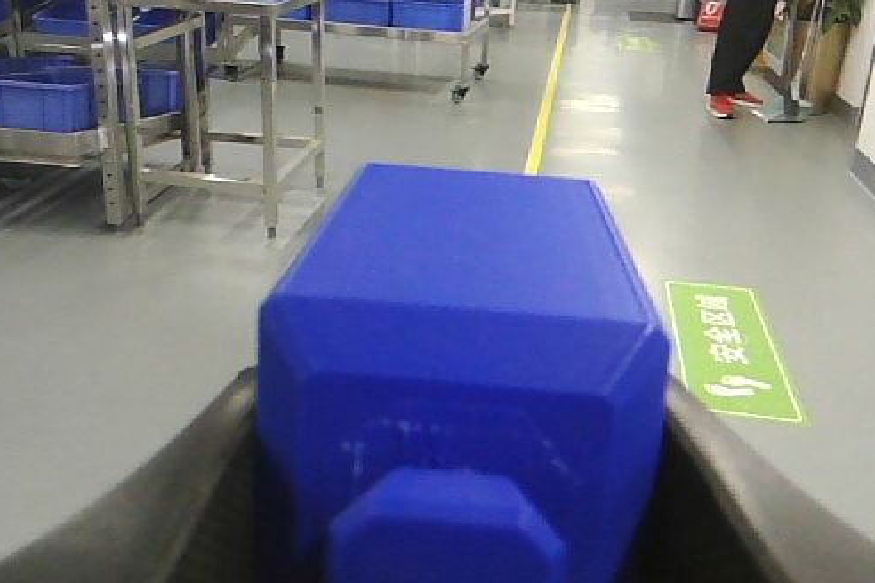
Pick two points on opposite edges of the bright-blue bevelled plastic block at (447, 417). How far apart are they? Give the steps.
Physical size ≈ 4.4 cm
Opposite edges: (256, 413), (663, 422)
Apparent size = sqrt((663 - 256)^2 + (422 - 413)^2) = 407 px
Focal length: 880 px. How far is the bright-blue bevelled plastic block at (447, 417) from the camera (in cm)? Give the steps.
Distance = focal length * physical size / apparent size = 880 * 4.4 / 407 = 9.5 cm
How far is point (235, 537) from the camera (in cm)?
9.0
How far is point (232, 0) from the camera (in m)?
2.70
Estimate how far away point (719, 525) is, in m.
0.09
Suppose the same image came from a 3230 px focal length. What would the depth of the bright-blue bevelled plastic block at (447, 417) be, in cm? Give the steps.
Distance = focal length * physical size / apparent size = 3230 * 4.4 / 407 = 34.9 cm
